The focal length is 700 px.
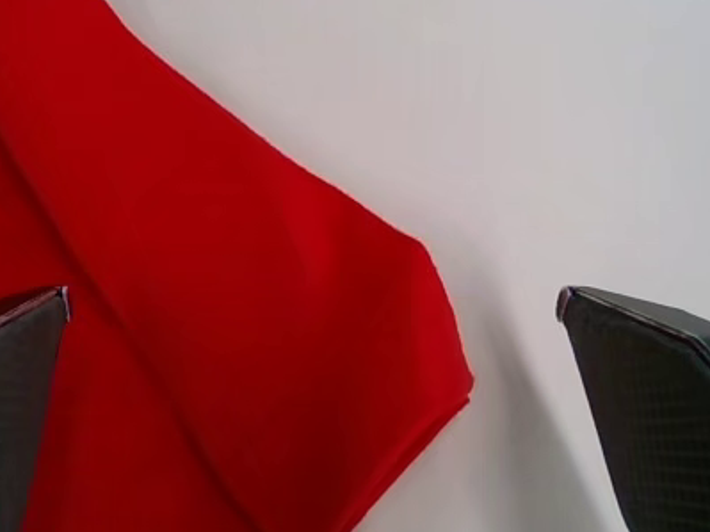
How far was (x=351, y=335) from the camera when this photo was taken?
0.105 meters

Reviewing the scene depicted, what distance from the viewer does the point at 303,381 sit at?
10.3cm

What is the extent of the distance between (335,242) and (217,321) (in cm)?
2.3

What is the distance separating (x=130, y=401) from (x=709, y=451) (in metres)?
0.077

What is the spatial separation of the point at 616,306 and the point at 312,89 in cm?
7.2

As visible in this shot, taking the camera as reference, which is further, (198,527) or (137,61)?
(137,61)

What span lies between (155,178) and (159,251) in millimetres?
15

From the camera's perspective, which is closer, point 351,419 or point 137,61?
point 351,419

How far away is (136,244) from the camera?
4.48 inches

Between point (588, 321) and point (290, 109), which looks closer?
point (588, 321)

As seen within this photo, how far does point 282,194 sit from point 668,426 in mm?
68

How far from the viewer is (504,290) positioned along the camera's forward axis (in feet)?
0.385

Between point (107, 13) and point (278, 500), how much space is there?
10.5 cm

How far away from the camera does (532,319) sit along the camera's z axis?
11.6 centimetres

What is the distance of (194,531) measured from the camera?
98 millimetres

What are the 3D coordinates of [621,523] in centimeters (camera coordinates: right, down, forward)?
(3.8, 3.7, 10.4)

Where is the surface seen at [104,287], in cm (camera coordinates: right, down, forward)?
(-4.2, 0.4, 11.2)

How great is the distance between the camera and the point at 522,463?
10.6 centimetres

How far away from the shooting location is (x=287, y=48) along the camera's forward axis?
5.52 inches

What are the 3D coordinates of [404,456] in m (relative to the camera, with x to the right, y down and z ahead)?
(0.007, 0.026, 0.097)

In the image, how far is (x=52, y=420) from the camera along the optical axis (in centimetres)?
9.9
